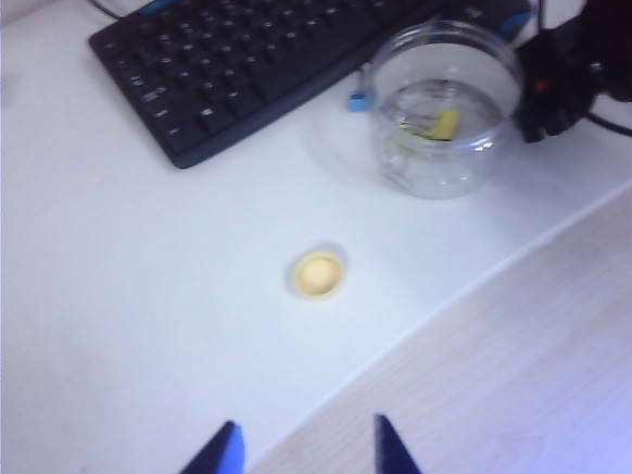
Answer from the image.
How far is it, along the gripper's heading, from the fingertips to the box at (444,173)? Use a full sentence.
Only counting the approach direction, the box at (444,173) is forward of the fingertip plane by 23.9 cm.

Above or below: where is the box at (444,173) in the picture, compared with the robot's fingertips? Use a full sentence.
In the picture, the box at (444,173) is above the robot's fingertips.

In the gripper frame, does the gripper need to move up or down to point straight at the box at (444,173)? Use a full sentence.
To aim directly at the box at (444,173), the end effector must shift, in its own frame, down.

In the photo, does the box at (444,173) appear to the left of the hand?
No.

